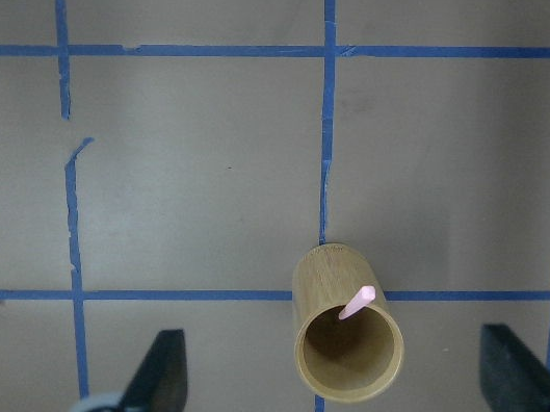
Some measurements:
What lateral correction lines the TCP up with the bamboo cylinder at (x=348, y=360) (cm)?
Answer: Right by 3 centimeters.
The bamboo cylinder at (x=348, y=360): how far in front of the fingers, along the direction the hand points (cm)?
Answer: 23 centimeters.
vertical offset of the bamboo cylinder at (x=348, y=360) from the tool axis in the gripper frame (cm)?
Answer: Down by 13 centimeters.
